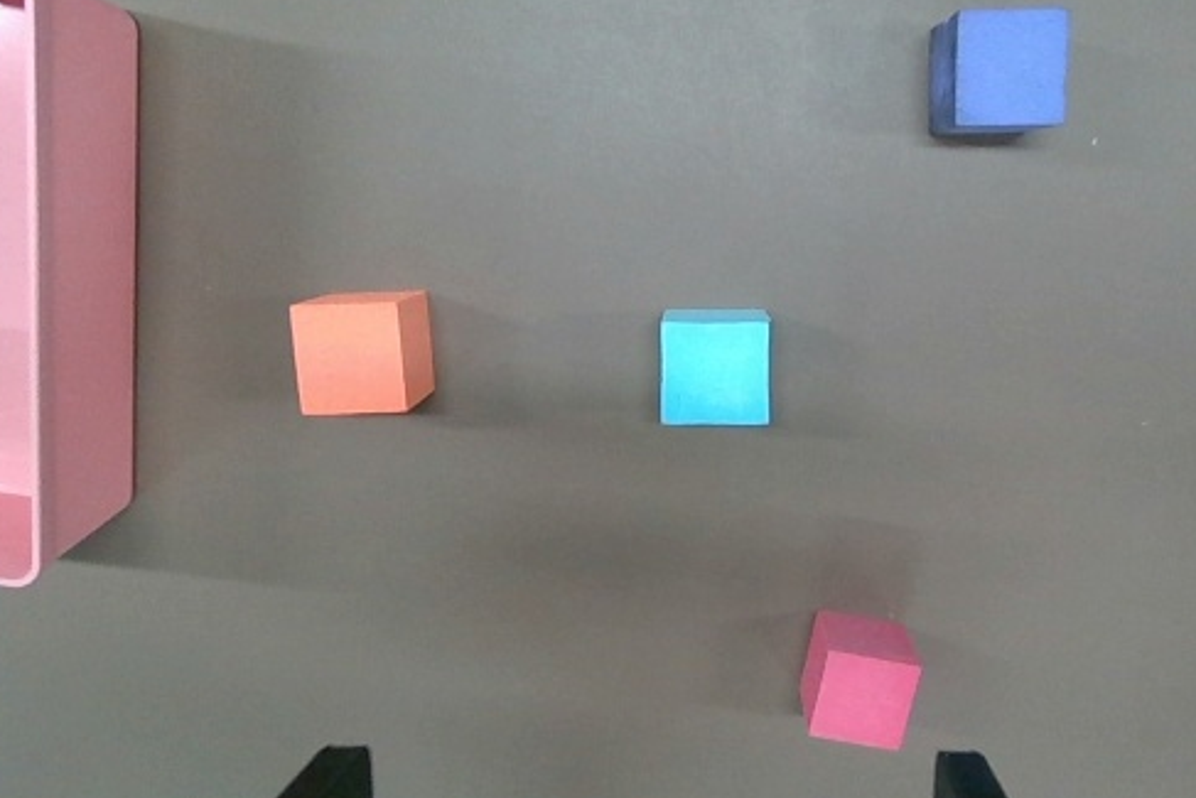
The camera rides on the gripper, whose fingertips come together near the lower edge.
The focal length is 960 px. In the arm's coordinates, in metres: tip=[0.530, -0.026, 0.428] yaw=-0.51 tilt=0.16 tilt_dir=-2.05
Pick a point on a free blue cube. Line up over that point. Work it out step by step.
Free blue cube: at (713, 347)
Spot straight below the gripper: (694, 356)
Gap right in the image ≈ 0.011 m
Gap up in the image ≈ 0.005 m
Image right, in the arm's axes = (cos(yaw), sin(yaw)) = (cos(-0.51), sin(-0.51)) = (0.873, -0.488)
Image up, in the arm's axes = (-sin(yaw), cos(yaw)) = (0.488, 0.873)
Move = gap right × image right + gap up × image up = 0.011 × (0.873, -0.488) + 0.005 × (0.488, 0.873) = (0.012, -0.001) m
Goal = tip + move = (0.530, -0.026) + (0.012, -0.001) = (0.542, -0.027) m
Distance to move = √(0.012² + (-0.001)²) = 0.012 m
Lined up before the move (within 0.02 m)? 0.012 < 0.02, so yes
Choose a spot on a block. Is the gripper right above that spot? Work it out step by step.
Block: at (362, 342)
Spot straight below the gripper: (694, 356)
Gap right in the image ≈ -0.183 m
Gap up in the image ≈ 0.014 m
Image right, in the arm's axes = (cos(yaw), sin(yaw)) = (cos(-0.51), sin(-0.51)) = (0.873, -0.488)
Image up, in the arm's axes = (-sin(yaw), cos(yaw)) = (0.488, 0.873)
Move = gap right × image right + gap up × image up = -0.183 × (0.873, -0.488) + 0.014 × (0.488, 0.873) = (-0.153, 0.102) m
Goal = tip + move = (0.530, -0.026) + (-0.153, 0.102) = (0.377, 0.076) m
Distance to move = √((-0.153)² + 0.102²) = 0.184 m
Lined up (within 0.02 m)? 0.184 ≥ 0.02, so no
